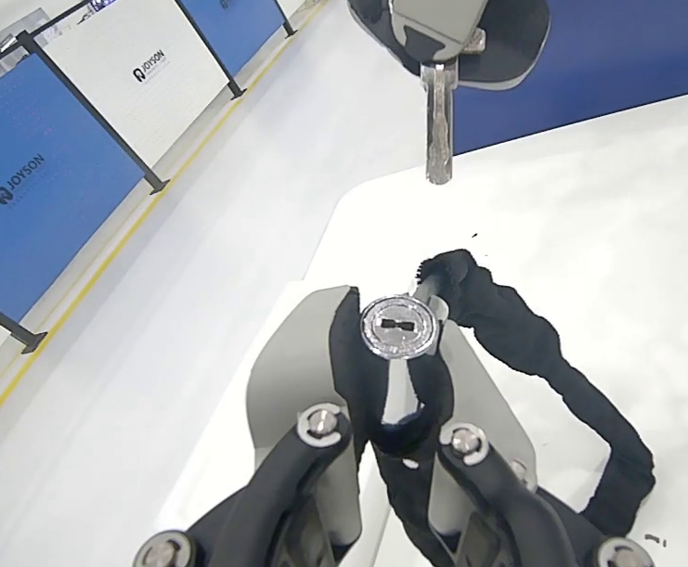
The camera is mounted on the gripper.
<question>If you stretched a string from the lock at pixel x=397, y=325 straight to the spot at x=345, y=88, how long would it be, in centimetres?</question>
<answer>~323.5 cm.</answer>
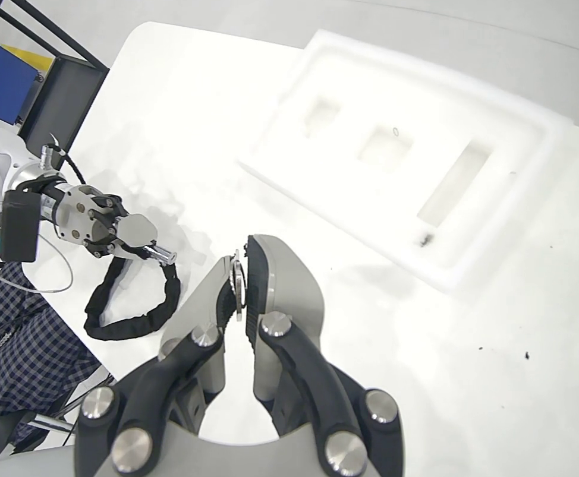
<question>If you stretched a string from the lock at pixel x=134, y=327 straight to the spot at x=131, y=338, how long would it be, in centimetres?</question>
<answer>~2.3 cm.</answer>
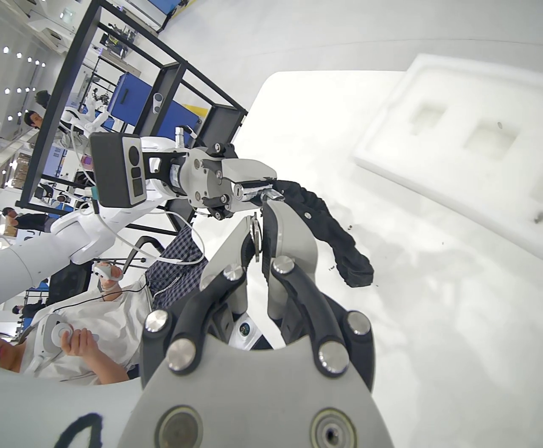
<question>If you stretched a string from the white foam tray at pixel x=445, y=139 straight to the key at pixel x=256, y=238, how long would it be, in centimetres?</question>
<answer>~33.3 cm.</answer>
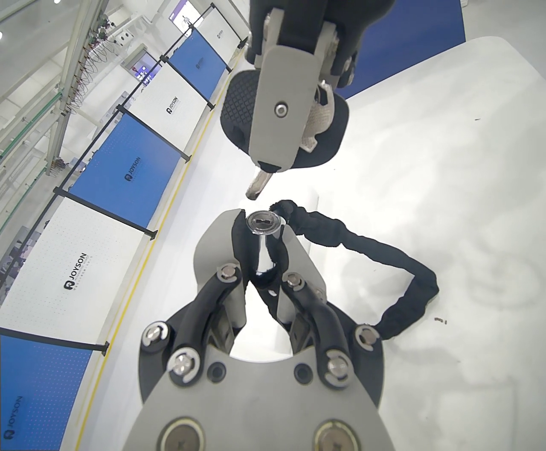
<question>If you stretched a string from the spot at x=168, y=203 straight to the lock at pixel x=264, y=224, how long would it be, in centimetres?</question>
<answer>~328.4 cm.</answer>
